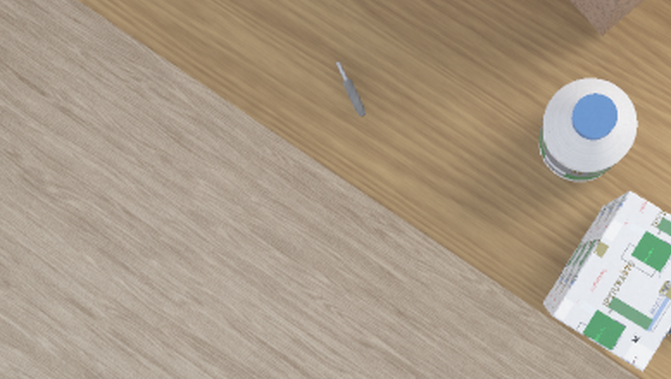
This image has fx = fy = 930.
Input: What is the distance between the camera and the point at (595, 112), in m? Number only.
Output: 0.617
Input: What is the distance between the camera and the box at (630, 278), in m? Number only.
Output: 0.571
Input: What is the distance between the camera and the point at (535, 109), in m? Number only.
Output: 0.761
